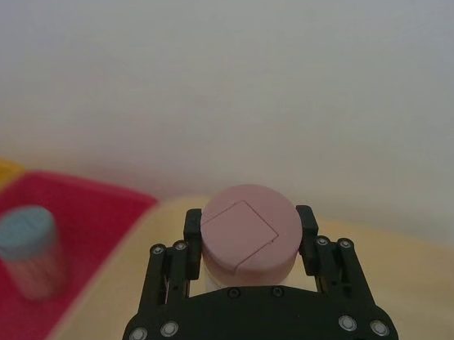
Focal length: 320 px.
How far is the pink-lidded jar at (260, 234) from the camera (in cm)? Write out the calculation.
Actual size: about 4.6 cm
Opposite edges: (201, 236), (302, 233)
Apparent size = sqrt((302 - 201)^2 + (236 - 233)^2) = 101 px
Distance from the camera = focal length * actual size / apparent size = 320 * 4.6 / 101 = 14.6 cm
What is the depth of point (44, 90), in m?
0.422
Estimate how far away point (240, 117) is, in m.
0.363
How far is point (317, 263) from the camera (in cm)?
14.2
